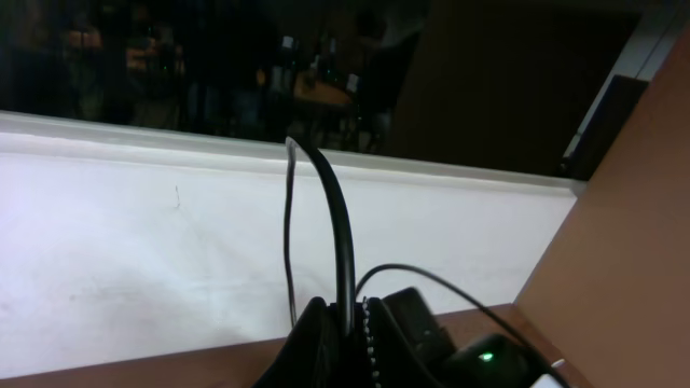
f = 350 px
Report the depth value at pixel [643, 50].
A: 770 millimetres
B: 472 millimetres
A

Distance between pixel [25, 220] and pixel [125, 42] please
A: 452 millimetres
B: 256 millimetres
B

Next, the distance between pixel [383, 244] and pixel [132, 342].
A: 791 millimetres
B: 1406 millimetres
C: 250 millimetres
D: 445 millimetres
D

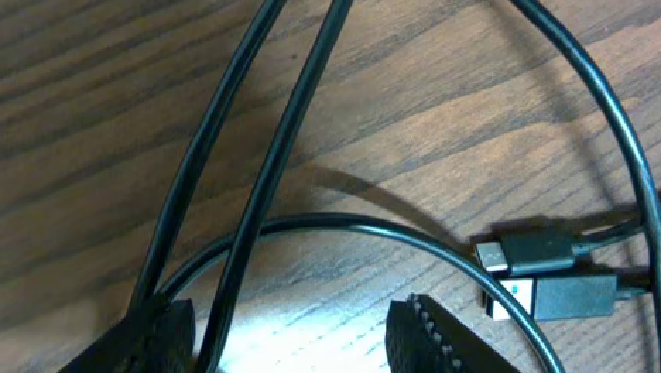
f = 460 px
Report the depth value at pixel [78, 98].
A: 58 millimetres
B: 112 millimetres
B

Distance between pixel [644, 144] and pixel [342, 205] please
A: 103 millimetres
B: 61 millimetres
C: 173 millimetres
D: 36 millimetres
A

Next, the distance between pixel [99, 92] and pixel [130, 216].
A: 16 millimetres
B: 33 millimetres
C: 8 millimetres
B

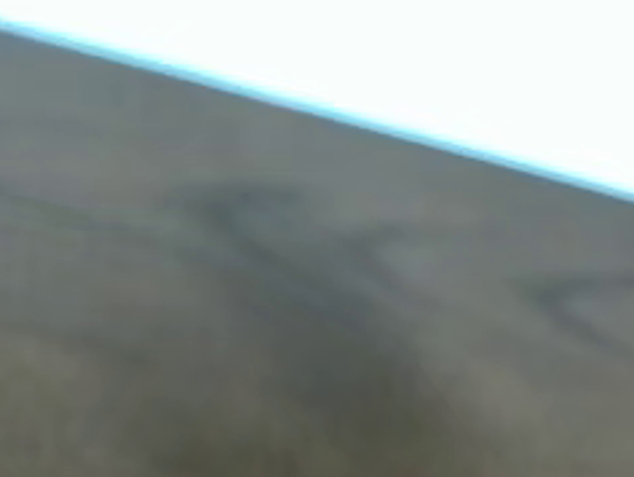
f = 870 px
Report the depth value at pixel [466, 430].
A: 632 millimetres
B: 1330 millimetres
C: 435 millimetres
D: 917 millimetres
C

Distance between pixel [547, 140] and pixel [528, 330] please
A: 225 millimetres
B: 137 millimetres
B

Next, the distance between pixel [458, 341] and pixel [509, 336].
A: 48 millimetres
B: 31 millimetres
B

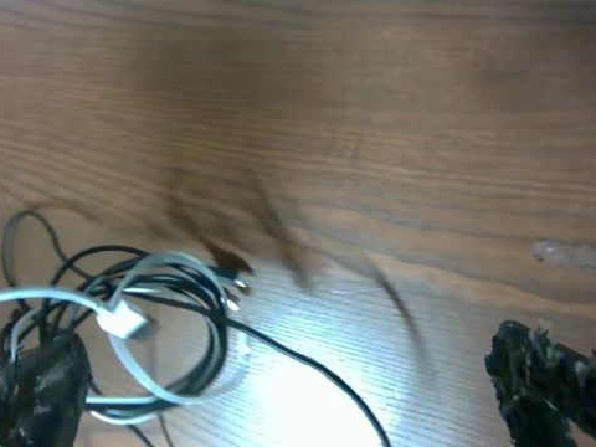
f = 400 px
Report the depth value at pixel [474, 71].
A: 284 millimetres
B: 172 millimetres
A

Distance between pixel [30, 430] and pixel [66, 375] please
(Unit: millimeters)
12 millimetres

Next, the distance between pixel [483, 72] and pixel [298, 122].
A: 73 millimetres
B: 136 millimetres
B

